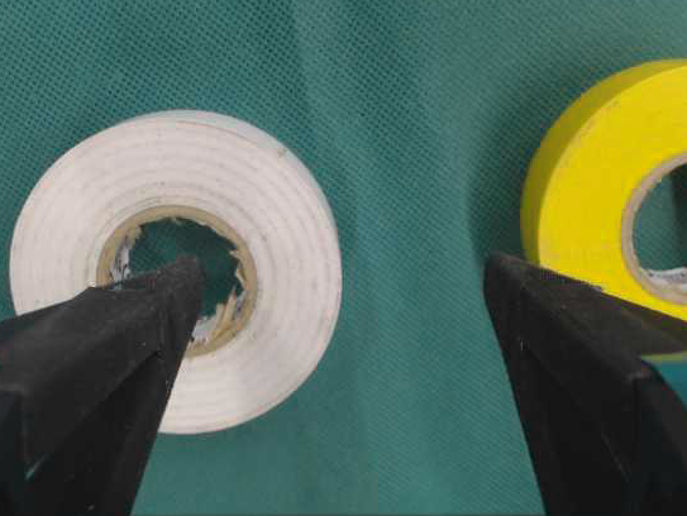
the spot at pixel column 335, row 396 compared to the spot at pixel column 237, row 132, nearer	spot at pixel column 237, row 132
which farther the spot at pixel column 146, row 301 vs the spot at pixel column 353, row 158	spot at pixel column 353, row 158
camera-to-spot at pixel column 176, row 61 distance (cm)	18.9
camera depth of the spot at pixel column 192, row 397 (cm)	19.3
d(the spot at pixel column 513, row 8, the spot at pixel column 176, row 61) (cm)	8.0
